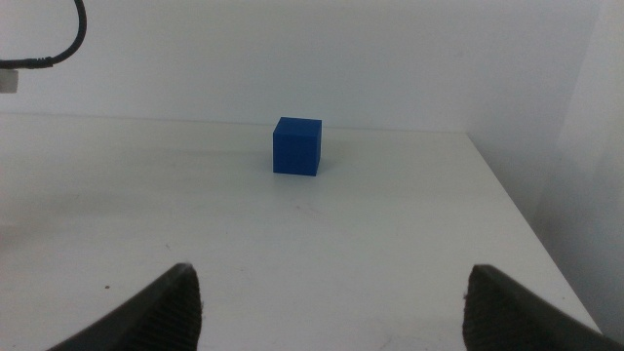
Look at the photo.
1. What distance lies between the blue cube and the tips of the gripper?
Right now, the blue cube is 377 millimetres from the gripper tips.
